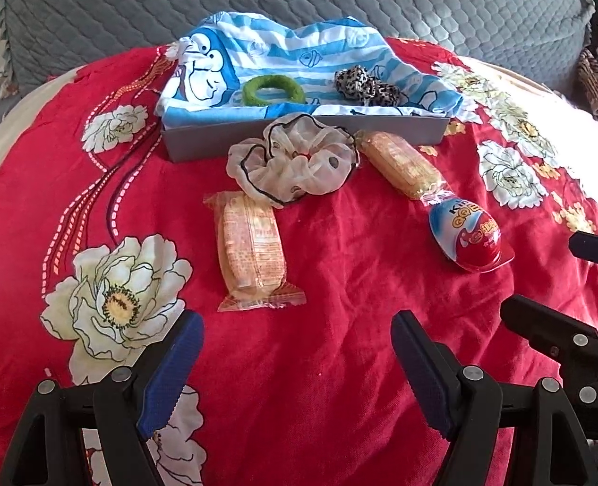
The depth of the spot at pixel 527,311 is 3.9in.
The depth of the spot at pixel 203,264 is 7.8in.
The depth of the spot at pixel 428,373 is 3.0in.
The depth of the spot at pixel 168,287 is 7.4in.
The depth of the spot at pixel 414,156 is 9.4in.
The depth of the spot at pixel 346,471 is 4.8in.
